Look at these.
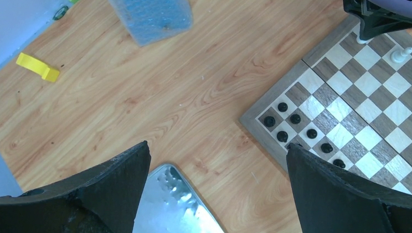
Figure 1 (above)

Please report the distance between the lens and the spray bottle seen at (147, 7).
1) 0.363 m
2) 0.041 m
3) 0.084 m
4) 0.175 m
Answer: 1
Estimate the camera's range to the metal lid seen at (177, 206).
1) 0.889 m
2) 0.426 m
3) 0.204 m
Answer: 2
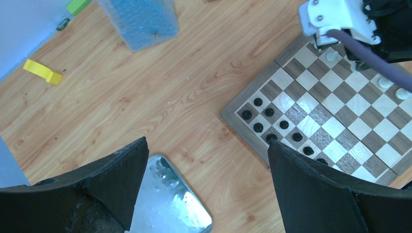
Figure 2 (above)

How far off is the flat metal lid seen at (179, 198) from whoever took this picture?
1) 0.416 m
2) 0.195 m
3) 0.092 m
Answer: 1
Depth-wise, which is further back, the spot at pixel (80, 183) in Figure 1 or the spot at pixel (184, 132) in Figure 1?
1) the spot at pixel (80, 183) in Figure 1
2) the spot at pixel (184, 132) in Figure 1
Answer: 2
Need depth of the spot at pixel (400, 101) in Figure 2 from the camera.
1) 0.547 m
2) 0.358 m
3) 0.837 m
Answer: 2
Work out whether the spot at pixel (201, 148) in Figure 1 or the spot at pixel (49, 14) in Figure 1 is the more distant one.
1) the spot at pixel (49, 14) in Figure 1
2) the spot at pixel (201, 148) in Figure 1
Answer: 1
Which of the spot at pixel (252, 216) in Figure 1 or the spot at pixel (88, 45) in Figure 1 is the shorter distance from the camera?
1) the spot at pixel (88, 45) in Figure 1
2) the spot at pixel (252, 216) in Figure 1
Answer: 2
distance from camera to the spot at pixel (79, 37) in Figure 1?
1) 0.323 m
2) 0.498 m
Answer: 2
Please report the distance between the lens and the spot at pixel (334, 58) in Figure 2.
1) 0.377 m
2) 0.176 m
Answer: 1
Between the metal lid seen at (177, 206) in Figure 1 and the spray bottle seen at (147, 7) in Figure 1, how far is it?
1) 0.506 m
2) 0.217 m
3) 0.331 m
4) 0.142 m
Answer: 3
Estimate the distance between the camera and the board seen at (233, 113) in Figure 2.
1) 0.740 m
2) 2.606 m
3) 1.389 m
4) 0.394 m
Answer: 4
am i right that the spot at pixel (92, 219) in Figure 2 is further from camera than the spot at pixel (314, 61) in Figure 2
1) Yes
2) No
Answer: 2
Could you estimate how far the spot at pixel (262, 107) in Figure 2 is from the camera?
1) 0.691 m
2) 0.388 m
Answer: 2
